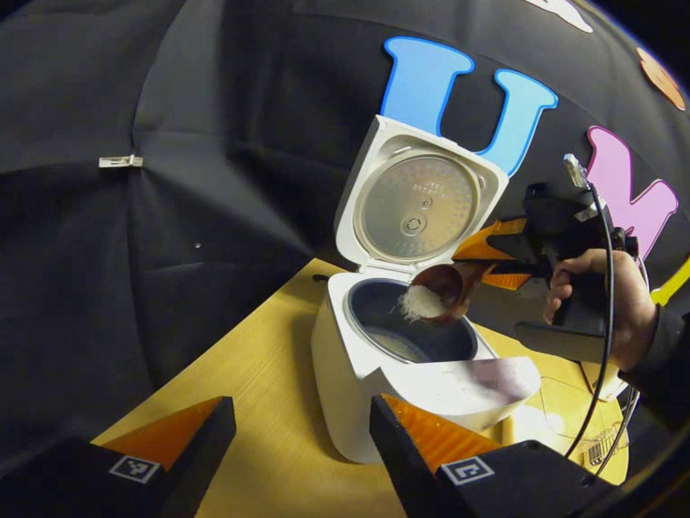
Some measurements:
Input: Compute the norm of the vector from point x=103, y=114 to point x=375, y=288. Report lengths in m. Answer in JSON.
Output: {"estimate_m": 0.64}
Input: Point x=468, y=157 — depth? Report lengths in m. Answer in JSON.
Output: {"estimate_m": 0.37}
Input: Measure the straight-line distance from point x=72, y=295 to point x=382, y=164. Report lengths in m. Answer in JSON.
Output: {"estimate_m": 0.66}
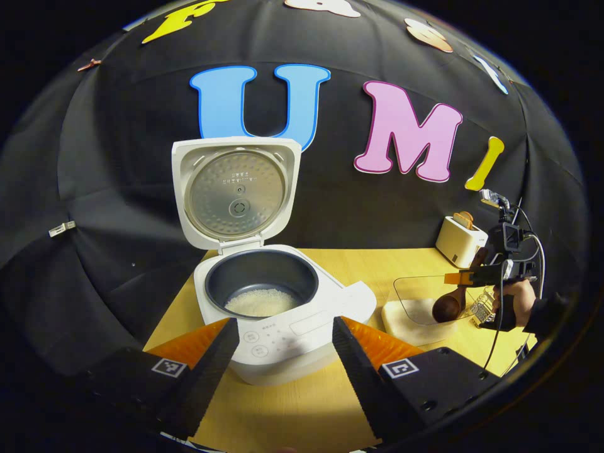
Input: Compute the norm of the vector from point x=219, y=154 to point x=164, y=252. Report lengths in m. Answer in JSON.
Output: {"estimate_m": 0.53}
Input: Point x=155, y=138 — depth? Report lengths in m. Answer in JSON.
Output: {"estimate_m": 0.39}
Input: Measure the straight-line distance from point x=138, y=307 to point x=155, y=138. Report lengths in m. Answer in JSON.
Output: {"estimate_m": 0.67}
